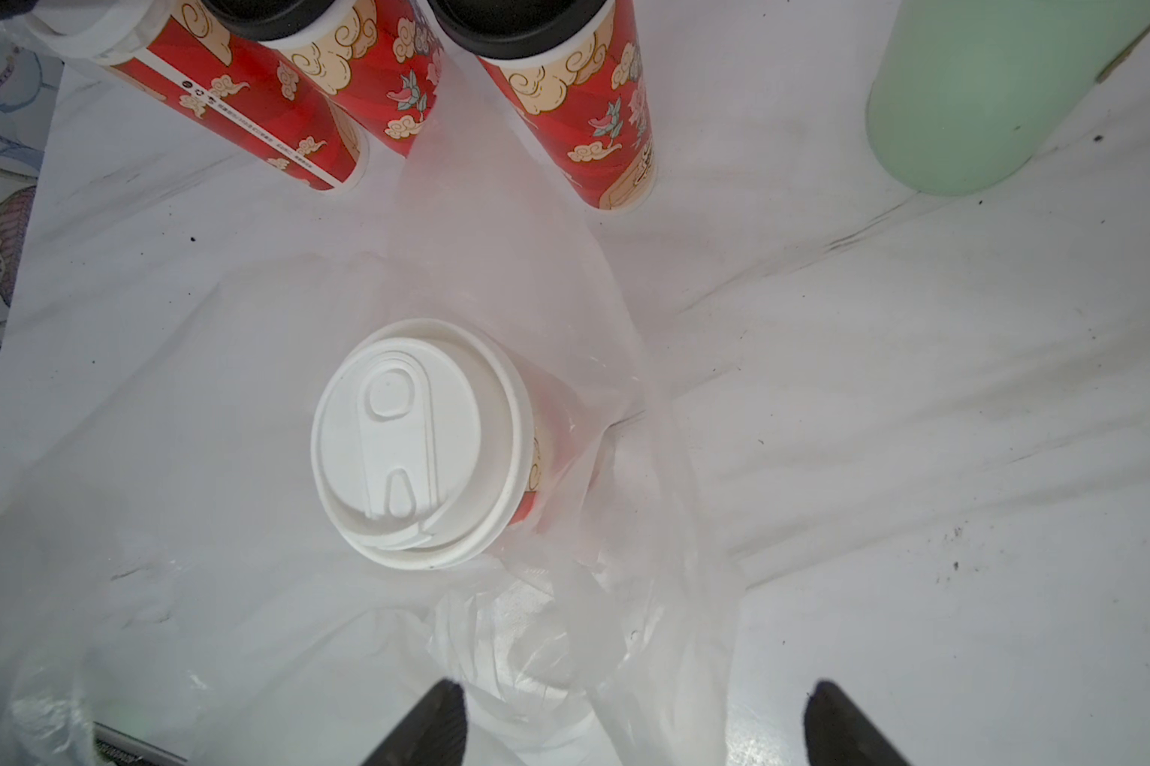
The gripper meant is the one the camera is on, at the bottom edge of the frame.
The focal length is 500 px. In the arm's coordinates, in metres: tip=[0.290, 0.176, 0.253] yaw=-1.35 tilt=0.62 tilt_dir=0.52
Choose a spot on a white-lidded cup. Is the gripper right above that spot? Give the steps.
White-lidded cup: pixel (426, 448)
Where the gripper would land: (710, 559)
Error right in the image ≈ -0.087 m
Error up in the image ≈ 0.053 m
Image right, in the arm's axes = (cos(yaw), sin(yaw)) = (cos(-1.35), sin(-1.35)) = (0.219, -0.976)
Image up, in the arm's axes = (-sin(yaw), cos(yaw)) = (0.976, 0.219)
Move = error right · image right + error up · image up = -0.087 · (0.219, -0.976) + 0.053 · (0.976, 0.219) = (0.033, 0.097) m
New position = tip + move = (0.290, 0.176) + (0.033, 0.097) = (0.323, 0.273) m
Length of the move = √(0.033² + 0.097²) = 0.102 m
Lined up (within 0.02 m)? 0.102 ≥ 0.02, so no
